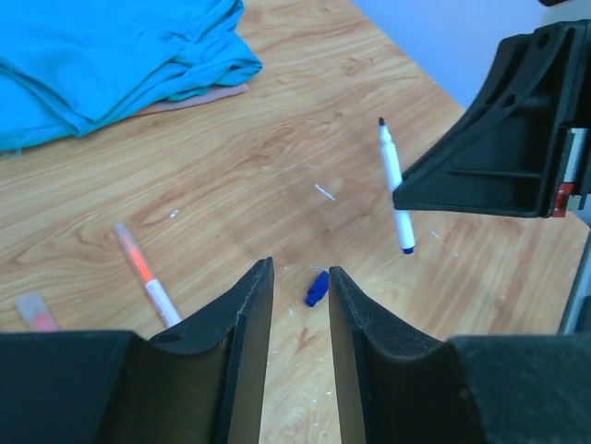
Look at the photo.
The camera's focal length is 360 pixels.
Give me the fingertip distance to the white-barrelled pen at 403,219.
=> 9.9cm
